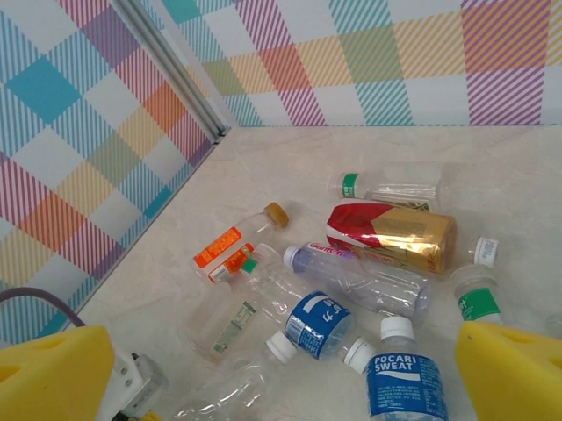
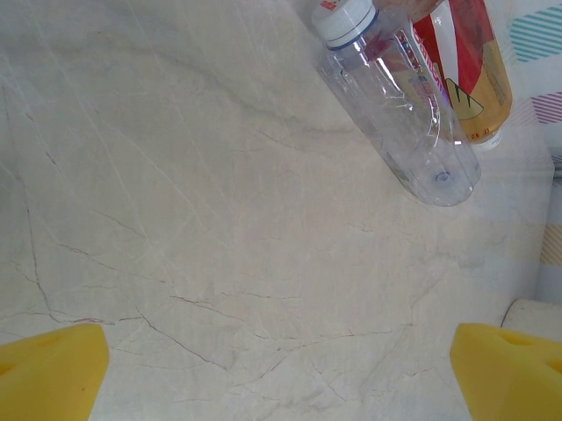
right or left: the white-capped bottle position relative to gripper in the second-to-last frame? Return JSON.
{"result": "right"}
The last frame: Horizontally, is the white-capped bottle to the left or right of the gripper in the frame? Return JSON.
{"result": "right"}
